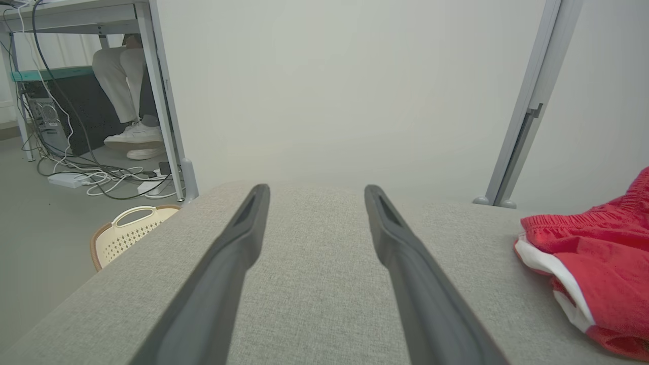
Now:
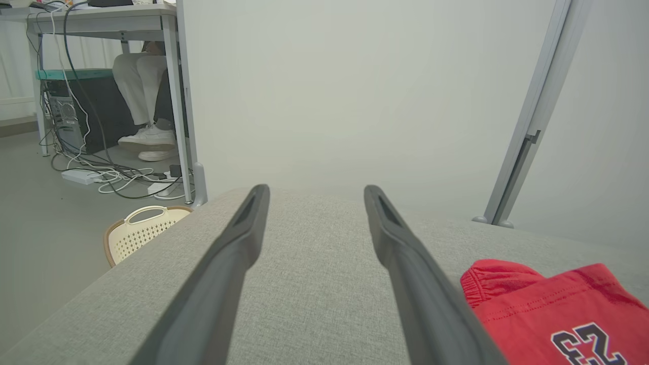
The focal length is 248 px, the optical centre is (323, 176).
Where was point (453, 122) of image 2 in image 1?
[450, 100]
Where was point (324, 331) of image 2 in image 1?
[320, 343]
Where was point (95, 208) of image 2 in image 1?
[84, 211]
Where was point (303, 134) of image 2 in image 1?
[293, 121]
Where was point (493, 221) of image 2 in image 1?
[494, 201]
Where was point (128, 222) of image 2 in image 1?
[115, 225]
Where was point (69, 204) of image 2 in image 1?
[57, 209]
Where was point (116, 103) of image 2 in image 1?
[99, 101]
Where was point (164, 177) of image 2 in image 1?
[154, 175]
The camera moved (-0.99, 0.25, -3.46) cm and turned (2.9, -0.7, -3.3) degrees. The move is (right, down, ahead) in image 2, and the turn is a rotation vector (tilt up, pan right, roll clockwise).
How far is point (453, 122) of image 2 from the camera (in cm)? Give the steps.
Match in image 1: (450, 100)
Lens distortion: small
Without the rotation = (450, 100) rotated by (-2.9, 0.7, 3.3) degrees = (456, 121)
Parallax in x = 456 - 453 = 3 px, too small to triangulate
Depth ≈ 64.3 cm
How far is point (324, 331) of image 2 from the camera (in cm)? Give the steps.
Match in image 1: (320, 343)
Lens distortion: small
Without the rotation = (320, 343) rotated by (-2.9, 0.7, 3.3) degrees = (313, 361)
Parallax in y = 361 - 331 = 30 px
Pixels from centre = 361 - 176 = 185 px
Depth = (focal length * move down - pixels from centre * move ahead) / parallax = (248 * 0.25 - 185 * (-3.46)) / 30 = (62 - (-640.1)) / 30 = 702.1 / 30 = 23.4 cm
